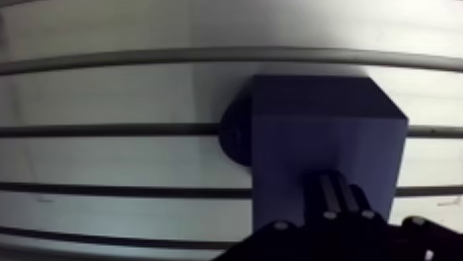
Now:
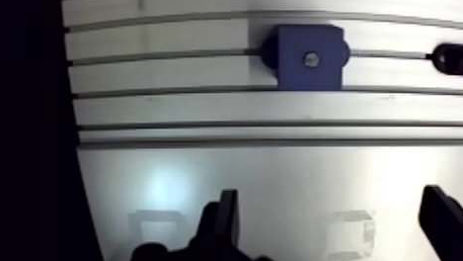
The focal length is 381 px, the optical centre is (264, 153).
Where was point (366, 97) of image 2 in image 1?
[413, 204]
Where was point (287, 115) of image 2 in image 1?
hidden
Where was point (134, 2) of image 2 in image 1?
out of view
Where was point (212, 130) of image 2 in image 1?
[145, 251]
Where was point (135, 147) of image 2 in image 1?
out of view
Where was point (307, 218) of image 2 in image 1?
out of view
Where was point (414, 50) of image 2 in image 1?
out of view
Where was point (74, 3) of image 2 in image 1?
out of view
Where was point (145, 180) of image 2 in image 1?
out of view
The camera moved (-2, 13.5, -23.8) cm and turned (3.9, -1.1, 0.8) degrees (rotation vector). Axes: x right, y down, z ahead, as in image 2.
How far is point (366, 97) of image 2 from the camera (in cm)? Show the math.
In image 1: (413, 204)
Lens distortion: too large to triangulate
Estimated depth ≈ 51.2 cm
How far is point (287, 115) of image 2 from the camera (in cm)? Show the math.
In image 1: hidden, so can't triangulate
Estimated depth ≈ 52.2 cm
